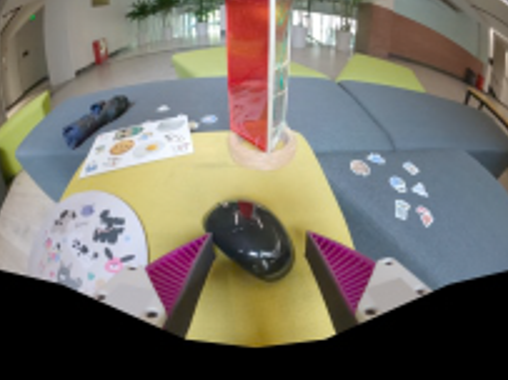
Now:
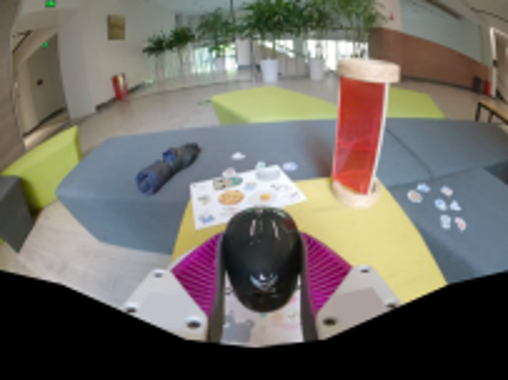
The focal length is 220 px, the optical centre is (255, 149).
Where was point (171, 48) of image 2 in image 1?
[154, 13]
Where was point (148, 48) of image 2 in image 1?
[132, 13]
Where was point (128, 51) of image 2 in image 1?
[111, 16]
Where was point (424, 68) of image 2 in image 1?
[413, 50]
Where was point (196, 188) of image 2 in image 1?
[101, 138]
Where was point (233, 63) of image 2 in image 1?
[217, 28]
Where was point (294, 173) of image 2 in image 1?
[209, 126]
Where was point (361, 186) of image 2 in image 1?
[257, 138]
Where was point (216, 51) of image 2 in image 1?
[199, 15]
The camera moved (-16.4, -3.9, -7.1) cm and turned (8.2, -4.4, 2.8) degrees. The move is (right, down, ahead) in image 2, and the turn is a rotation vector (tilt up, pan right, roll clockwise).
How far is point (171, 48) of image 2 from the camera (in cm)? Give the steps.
Match in image 1: (154, 13)
Lens distortion: too large to triangulate
Depth by eye ≈ 544.5 cm
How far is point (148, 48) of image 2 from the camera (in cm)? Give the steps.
Match in image 1: (132, 13)
Lens distortion: too large to triangulate
Depth by eye ≈ 530.9 cm
